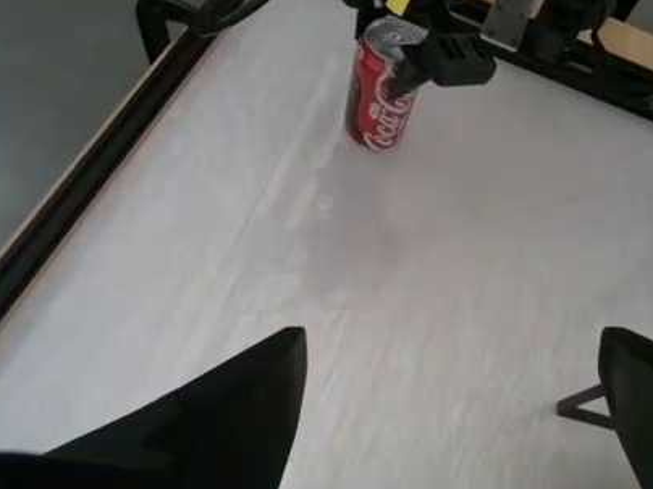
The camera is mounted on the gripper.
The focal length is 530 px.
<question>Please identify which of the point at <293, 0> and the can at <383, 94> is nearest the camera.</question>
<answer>the can at <383, 94></answer>
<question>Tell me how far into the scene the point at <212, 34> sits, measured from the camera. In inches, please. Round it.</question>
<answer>24 in</answer>
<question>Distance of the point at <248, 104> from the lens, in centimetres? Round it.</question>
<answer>57 cm</answer>
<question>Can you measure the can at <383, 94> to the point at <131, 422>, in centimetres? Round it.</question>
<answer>45 cm</answer>
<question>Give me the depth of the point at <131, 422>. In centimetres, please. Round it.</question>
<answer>7 cm</answer>
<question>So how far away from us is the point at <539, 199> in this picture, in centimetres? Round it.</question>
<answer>54 cm</answer>
